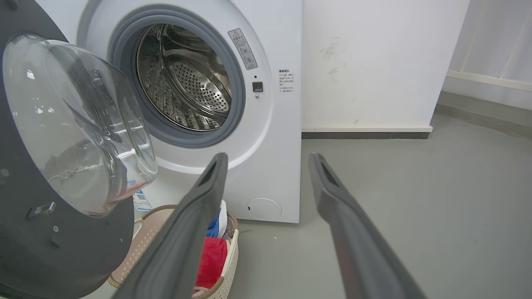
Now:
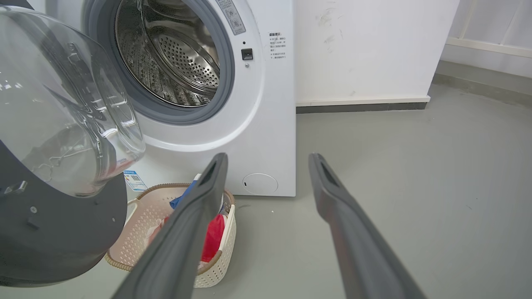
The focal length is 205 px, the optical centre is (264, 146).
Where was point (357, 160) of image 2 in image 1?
[361, 187]
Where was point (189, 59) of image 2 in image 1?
[201, 84]
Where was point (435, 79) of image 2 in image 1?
[437, 110]
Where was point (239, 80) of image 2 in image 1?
[249, 109]
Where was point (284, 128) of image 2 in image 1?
[290, 155]
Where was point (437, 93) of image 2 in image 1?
[439, 123]
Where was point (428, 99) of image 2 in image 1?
[430, 129]
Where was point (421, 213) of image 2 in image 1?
[426, 245]
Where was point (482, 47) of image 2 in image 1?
[482, 80]
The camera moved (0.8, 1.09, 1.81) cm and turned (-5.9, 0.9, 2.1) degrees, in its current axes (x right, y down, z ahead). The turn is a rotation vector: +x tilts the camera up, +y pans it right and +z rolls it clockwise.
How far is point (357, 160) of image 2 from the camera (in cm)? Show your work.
In image 1: (361, 187)
Lens distortion: small
With the camera's turn undone = (361, 187) rotated by (5.9, -0.9, -2.1) degrees = (357, 162)
Shift in y = 162 - 160 = 2 px, too small to triangulate
Depth by eye ≈ 82.8 cm
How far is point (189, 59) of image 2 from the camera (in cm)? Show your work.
In image 1: (201, 84)
Lens distortion: small
With the camera's turn undone = (201, 84) rotated by (5.9, -0.9, -2.1) degrees = (192, 62)
Shift in x = 192 - 189 = 3 px, too small to triangulate
Depth by eye ≈ 82.4 cm
